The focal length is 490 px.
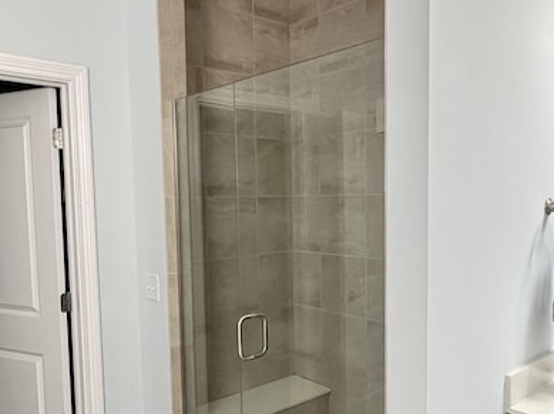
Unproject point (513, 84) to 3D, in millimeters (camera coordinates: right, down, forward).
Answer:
(766, -394, 1582)

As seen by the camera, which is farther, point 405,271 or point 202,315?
point 202,315

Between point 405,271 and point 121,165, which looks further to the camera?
point 121,165

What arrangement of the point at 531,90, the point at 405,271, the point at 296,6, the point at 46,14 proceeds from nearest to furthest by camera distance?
the point at 405,271
the point at 531,90
the point at 46,14
the point at 296,6

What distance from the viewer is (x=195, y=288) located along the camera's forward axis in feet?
7.56

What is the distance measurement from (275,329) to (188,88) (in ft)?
4.31

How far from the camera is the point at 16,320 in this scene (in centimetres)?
239

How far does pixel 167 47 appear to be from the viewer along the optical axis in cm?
223

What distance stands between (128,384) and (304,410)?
3.01 ft

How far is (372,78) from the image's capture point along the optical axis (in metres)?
1.63

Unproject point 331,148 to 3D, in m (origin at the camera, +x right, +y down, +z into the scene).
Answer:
(0.21, -0.22, 1.91)

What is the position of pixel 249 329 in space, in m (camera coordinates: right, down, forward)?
(-0.12, 0.56, 2.21)

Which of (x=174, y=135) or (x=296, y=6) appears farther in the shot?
(x=296, y=6)

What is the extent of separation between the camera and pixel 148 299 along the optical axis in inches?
92.8

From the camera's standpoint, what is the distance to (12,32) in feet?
6.93

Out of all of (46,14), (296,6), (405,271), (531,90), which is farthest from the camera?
(296,6)

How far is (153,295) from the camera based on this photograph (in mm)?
2319

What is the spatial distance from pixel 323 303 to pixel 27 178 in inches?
58.3

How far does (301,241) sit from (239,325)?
484mm

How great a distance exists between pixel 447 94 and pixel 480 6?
0.33m

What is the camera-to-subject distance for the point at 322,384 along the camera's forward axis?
195 cm

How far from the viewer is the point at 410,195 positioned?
1.31m

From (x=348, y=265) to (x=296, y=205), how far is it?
44 cm
